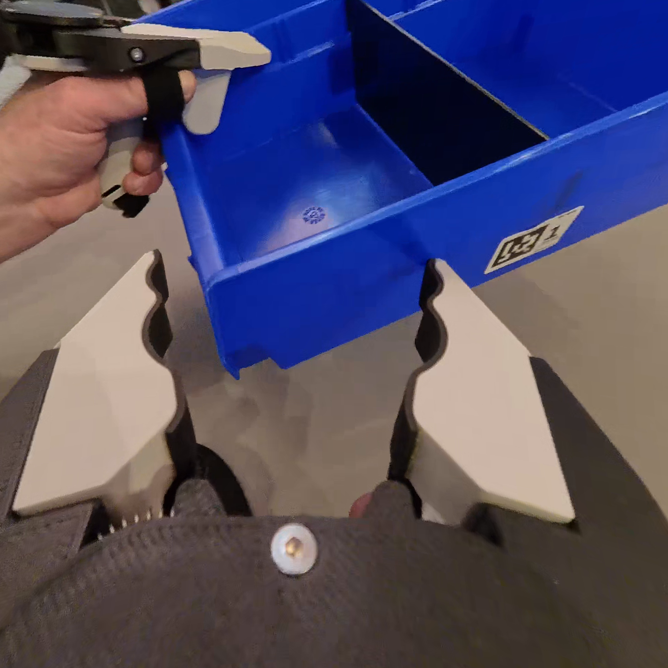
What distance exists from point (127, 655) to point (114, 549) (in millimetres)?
11

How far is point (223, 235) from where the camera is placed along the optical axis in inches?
7.57

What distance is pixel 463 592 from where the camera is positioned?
52 millimetres

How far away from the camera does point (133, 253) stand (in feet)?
1.119

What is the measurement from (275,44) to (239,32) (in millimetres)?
29

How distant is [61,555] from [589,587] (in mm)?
71

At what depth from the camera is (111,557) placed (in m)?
0.049

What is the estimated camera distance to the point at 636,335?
0.270 meters

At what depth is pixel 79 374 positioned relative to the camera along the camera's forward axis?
7.6 cm

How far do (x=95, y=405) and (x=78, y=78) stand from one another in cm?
20.3

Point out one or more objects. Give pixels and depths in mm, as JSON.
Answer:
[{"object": "blue bin", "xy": [329, 293], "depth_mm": 139}, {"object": "grey table", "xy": [572, 351], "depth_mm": 266}]

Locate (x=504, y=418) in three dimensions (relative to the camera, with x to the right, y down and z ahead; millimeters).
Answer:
(31, 15, 79)

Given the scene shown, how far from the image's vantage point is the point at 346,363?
268 mm

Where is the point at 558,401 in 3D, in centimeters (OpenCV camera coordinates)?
(4.4, 1.2, 8.4)

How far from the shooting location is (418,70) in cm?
18.9
